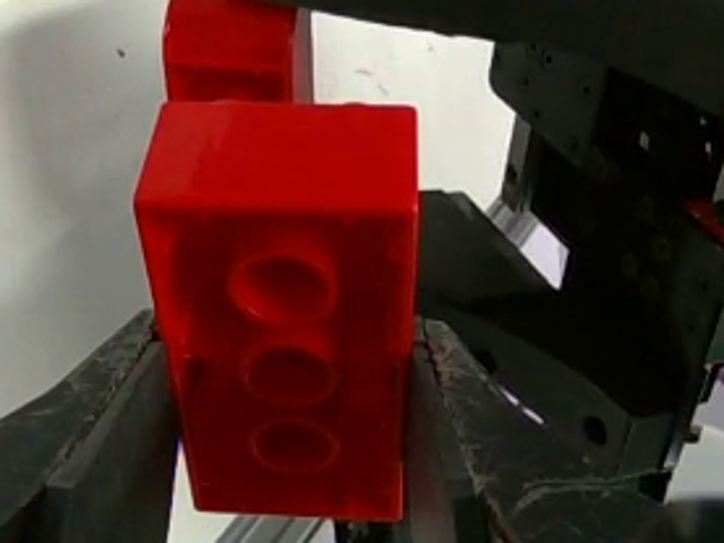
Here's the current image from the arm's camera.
1. Please identify which of pixel (84,207) and pixel (524,476) is nearest the camera.
Pixel (524,476)
2. By what amount is pixel (116,267) deeper than pixel (299,291)?
0.22 meters
3. Depth reading at pixel (14,121)?
0.29 meters
4. I'd like the distance from the camera to pixel (199,439).
0.14 meters
5. the depth at pixel (628,442)?
0.22 meters
